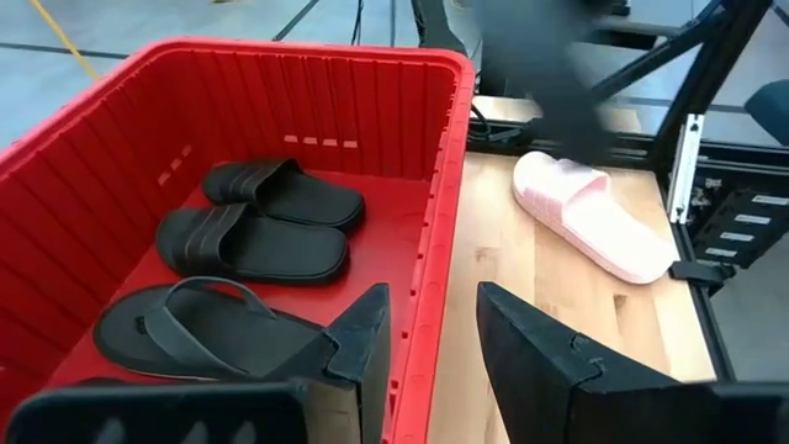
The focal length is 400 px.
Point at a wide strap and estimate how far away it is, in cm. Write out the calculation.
Location: (239, 189)
Edges: (223, 199), (285, 159)
Apparent size = √((285 − 223)² + (199 − 159)²) = 74 px
True size ≈ 10.4 cm
Depth = focal length × true size ÷ apparent size = 400 × 10.4 ÷ 74 = 56.2 cm
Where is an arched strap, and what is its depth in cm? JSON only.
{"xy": [179, 344], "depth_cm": 40.6}
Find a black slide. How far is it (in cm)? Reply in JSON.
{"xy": [297, 197], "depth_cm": 56.5}
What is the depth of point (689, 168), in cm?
56.9
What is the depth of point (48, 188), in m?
0.411
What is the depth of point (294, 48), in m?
0.517
